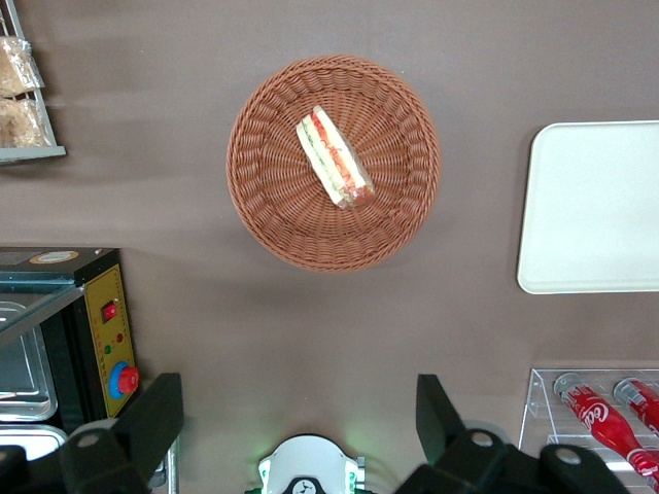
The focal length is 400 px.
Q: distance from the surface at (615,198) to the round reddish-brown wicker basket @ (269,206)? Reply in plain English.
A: Just about 0.524 m.
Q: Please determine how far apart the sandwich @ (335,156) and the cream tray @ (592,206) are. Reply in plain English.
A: Around 0.412 m.
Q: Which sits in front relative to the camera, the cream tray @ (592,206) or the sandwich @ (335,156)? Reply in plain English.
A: That would be the sandwich.
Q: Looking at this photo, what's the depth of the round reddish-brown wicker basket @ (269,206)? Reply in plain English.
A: Somewhere near 0.601 m.
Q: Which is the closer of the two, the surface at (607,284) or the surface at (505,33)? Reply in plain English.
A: The surface at (505,33) is closest.
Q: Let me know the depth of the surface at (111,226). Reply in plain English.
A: Around 0.631 m.
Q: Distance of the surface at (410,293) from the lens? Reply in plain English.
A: 0.658 m, roughly.
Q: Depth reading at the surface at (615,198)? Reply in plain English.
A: I'd estimate 0.602 m.
